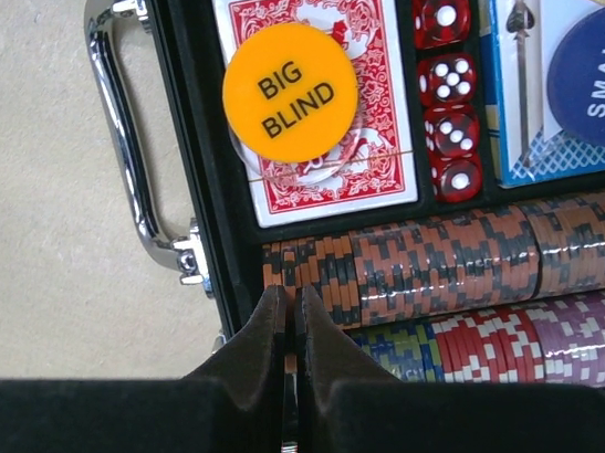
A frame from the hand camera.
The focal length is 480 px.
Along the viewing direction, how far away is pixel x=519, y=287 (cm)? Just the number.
17.9
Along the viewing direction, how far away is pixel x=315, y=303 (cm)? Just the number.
12.4
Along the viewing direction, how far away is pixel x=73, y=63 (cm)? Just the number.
20.5
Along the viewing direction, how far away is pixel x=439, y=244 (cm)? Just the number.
17.9
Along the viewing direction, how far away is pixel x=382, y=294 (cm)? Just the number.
17.9
